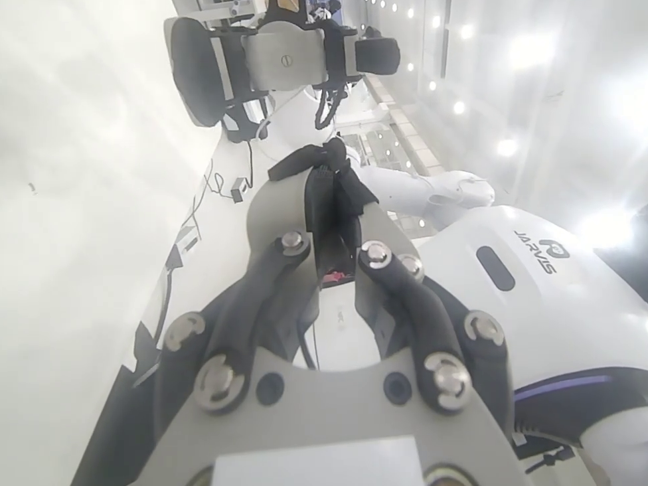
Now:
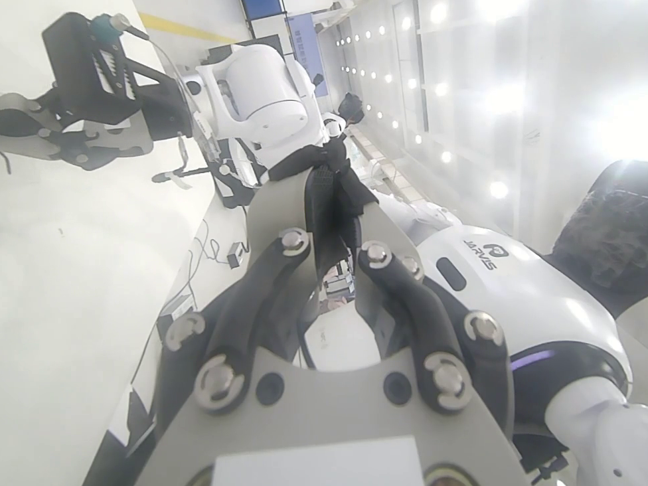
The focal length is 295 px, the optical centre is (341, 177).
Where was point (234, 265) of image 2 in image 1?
[238, 199]
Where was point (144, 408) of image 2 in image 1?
[152, 339]
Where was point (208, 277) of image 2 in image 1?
[211, 209]
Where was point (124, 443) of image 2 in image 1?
[132, 370]
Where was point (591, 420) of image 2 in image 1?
[647, 457]
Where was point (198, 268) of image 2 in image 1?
[203, 201]
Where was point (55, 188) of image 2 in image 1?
[19, 132]
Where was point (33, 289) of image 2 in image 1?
out of view
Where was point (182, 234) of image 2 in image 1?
[184, 183]
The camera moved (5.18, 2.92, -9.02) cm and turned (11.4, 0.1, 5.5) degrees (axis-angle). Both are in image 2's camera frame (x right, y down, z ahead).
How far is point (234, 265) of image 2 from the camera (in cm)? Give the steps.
Same point in image 1: (238, 199)
Lens distortion: small
Without the rotation = (238, 199) rotated by (-11.4, -0.1, -5.5) degrees = (239, 270)
Disparity in x = 239 - 234 = 5 px, too small to triangulate
Depth ≈ 264.0 cm
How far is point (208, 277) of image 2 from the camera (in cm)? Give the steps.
Same point in image 1: (211, 209)
Lens distortion: small
Without the rotation = (211, 209) rotated by (-11.4, -0.1, -5.5) degrees = (211, 284)
Disparity in y = 284 - 277 = 7 px, too small to triangulate
Depth ≈ 211.8 cm
